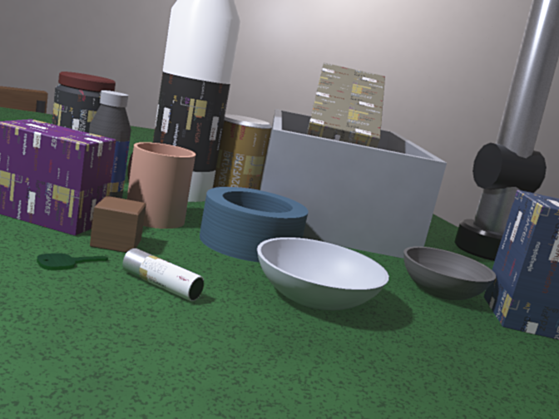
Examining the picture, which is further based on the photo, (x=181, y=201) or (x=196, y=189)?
(x=196, y=189)

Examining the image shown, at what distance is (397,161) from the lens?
648 mm

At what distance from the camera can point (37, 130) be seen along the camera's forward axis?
0.53 metres

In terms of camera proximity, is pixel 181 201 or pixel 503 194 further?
pixel 503 194

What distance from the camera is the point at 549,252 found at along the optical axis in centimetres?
50.7

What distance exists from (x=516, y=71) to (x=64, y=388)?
25.63 inches

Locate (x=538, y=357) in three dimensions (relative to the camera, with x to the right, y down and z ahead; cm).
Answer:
(21.5, 12.2, 47.9)

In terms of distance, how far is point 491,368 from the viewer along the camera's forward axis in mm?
440

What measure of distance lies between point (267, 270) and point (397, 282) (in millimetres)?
179

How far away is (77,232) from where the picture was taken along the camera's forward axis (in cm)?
53.4

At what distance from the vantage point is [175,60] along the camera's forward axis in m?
0.69

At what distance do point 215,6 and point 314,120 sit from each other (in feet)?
0.60

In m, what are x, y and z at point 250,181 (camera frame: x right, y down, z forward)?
(-0.040, -0.038, 0.776)

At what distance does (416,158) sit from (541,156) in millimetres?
203

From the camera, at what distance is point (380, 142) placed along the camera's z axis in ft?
3.06

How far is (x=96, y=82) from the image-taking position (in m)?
0.68

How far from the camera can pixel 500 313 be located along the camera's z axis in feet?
1.77

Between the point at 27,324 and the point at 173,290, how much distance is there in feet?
0.38

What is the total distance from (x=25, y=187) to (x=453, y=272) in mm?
445

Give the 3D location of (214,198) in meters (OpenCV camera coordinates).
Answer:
(-0.067, -0.012, 0.580)
